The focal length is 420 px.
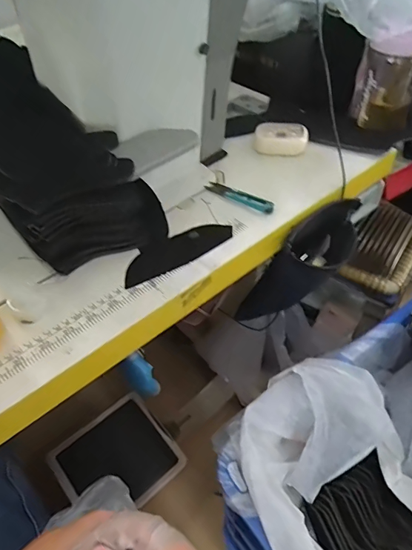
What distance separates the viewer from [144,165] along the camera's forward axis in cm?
42.5

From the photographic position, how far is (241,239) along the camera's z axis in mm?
487

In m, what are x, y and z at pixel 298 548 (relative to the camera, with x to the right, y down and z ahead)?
(0.090, 0.265, 0.403)

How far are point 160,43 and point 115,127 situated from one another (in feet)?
0.351

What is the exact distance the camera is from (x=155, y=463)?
989 millimetres

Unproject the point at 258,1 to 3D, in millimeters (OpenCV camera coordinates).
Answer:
(85, -442, 672)

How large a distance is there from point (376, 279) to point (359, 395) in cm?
36.2

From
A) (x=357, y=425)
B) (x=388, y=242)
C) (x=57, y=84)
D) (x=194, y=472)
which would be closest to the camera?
(x=57, y=84)

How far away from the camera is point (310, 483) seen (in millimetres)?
479

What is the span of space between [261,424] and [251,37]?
2.036 feet

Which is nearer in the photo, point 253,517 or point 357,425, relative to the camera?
point 253,517

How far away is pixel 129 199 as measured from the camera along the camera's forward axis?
43.1 centimetres

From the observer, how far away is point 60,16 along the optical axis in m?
0.366

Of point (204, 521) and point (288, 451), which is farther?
point (204, 521)

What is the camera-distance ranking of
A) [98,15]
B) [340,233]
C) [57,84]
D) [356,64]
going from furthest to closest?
[356,64]
[340,233]
[57,84]
[98,15]

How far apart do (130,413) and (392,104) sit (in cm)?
87.3

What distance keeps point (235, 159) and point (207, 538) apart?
83.2cm

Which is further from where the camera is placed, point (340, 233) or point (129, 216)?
point (340, 233)

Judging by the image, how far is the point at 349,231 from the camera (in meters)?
0.558

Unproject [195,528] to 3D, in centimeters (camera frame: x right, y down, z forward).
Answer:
(-2.3, 57.5, 94.0)

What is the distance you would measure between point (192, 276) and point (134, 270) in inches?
2.61

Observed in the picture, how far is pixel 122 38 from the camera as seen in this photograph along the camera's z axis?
1.341 feet

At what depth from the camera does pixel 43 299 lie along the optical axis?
42.8cm
